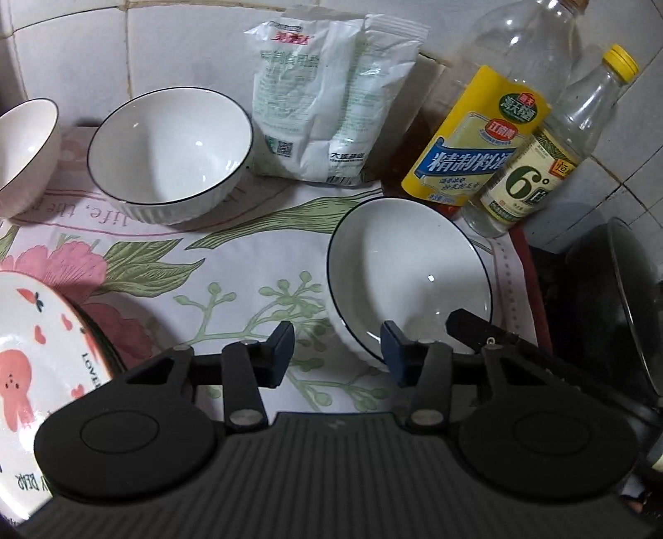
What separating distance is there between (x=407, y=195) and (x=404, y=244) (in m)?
0.067

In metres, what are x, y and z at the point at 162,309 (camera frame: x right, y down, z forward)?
(-0.112, 0.034, 0.177)

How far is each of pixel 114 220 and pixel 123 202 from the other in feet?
0.226

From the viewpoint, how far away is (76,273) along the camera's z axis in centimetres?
16.3

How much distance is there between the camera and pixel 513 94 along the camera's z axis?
157mm

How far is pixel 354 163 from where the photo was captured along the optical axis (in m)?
0.239

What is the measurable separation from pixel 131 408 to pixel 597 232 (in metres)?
0.425

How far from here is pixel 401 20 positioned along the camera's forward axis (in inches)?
6.15

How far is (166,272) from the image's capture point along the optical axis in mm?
189

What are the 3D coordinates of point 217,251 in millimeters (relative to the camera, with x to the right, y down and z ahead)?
(-82, -3, 207)

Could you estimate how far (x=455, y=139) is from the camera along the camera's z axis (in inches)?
7.72

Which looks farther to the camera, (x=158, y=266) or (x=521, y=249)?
(x=521, y=249)

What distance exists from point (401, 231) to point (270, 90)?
0.130 meters

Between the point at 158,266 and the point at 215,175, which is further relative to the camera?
the point at 215,175

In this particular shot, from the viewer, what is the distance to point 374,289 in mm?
200

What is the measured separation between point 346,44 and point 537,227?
383 millimetres

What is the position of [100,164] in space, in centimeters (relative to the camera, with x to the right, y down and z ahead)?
(-15.6, -6.2, 15.7)

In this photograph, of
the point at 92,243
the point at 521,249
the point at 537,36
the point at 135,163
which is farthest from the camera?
the point at 521,249

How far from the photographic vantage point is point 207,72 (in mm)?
203

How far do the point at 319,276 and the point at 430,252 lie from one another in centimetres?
8.1

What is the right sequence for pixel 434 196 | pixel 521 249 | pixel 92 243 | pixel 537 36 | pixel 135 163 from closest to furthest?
pixel 537 36 → pixel 92 243 → pixel 135 163 → pixel 434 196 → pixel 521 249

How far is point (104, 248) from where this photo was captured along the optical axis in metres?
0.179

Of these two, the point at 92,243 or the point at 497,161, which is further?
the point at 497,161
